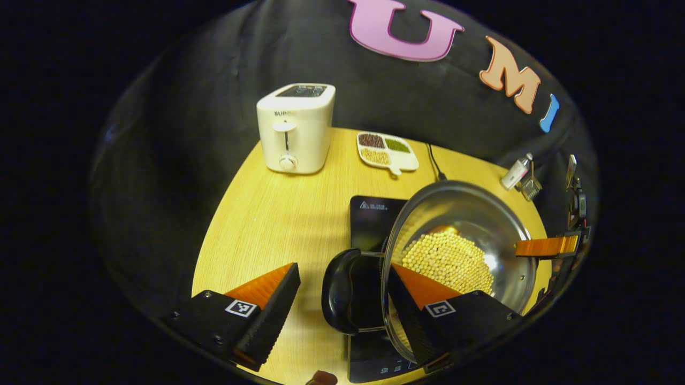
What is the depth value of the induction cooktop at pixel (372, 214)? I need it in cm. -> 24.1 centimeters
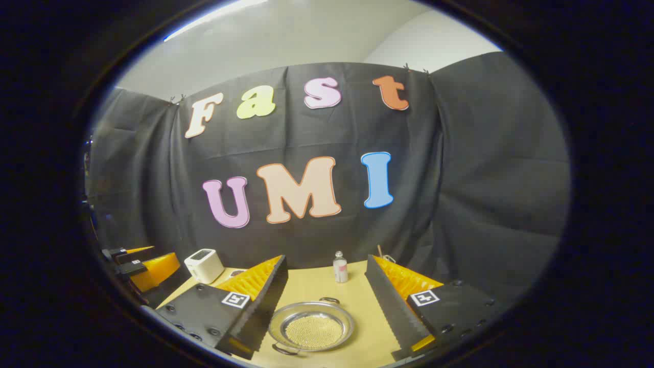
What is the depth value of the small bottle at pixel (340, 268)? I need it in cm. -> 64.0 centimeters
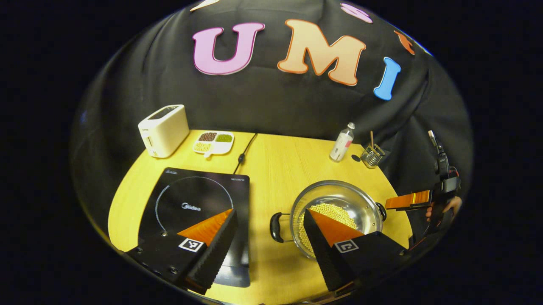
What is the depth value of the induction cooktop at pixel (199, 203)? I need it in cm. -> 26.0 centimeters
